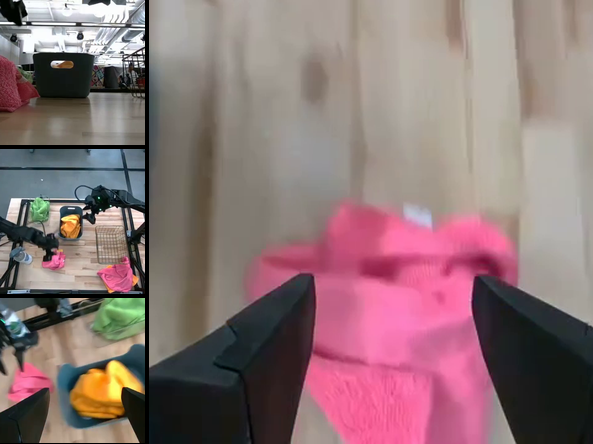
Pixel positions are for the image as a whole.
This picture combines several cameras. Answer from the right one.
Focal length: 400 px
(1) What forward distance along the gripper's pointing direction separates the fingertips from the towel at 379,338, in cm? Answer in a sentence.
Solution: In the pointing direction, the distance still to close between the jaws and the towel at 379,338 is 8.7 cm.
